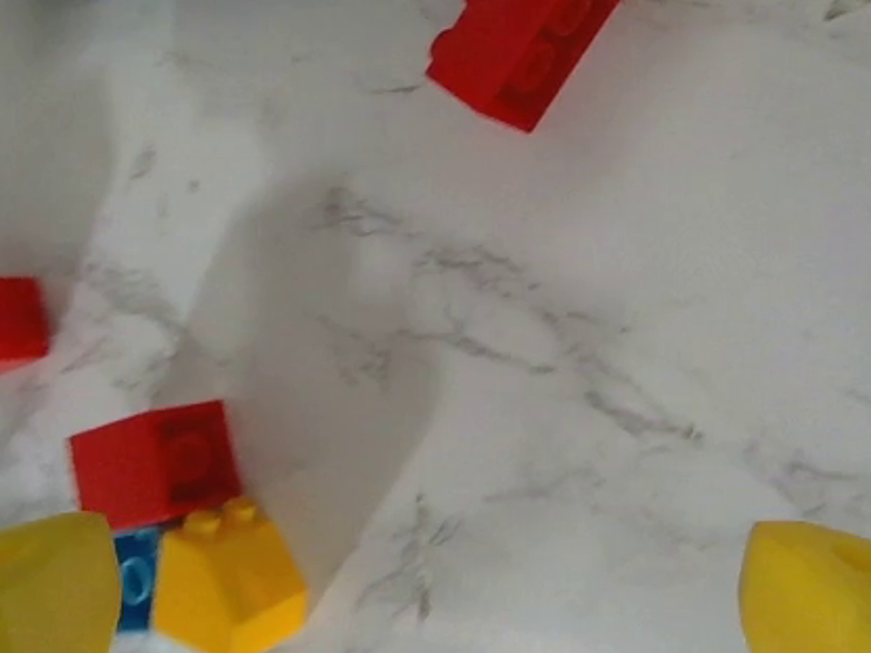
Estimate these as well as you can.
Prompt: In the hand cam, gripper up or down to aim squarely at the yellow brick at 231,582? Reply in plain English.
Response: Nudge it down.

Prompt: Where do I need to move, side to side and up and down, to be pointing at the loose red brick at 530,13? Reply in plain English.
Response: The move is 22 millimetres right and 41 millimetres up.

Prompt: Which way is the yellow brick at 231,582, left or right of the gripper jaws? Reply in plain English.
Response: Confirmed: left.

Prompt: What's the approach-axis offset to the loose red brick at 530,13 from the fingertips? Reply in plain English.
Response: Around 122 millimetres to go.

